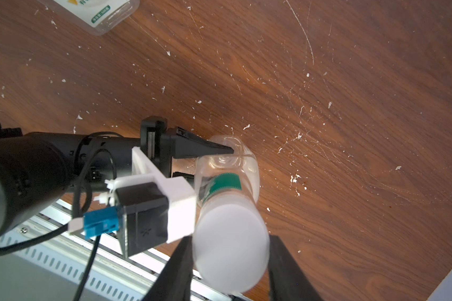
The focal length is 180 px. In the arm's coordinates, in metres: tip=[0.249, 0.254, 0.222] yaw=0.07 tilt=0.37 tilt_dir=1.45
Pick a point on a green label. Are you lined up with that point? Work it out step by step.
Green label: pixel (105, 10)
Spot straight below the gripper: (224, 245)
Gap right in the image ~ -0.139 m
Gap up in the image ~ 0.193 m
Image right, in the arm's axes = (cos(yaw), sin(yaw)) = (cos(0.07), sin(0.07)) = (0.998, 0.070)
Image up, in the arm's axes = (-sin(yaw), cos(yaw)) = (-0.070, 0.998)
Move = gap right * image right + gap up * image up = -0.139 * (0.998, 0.070) + 0.193 * (-0.070, 0.998) = (-0.152, 0.183) m
Target = tip + move = (0.249, 0.254) + (-0.152, 0.183) = (0.097, 0.437) m
Distance to move = sqrt((-0.152)**2 + 0.183**2) = 0.238 m
Lined up (within 0.02 m)? 0.238 >= 0.02, so no
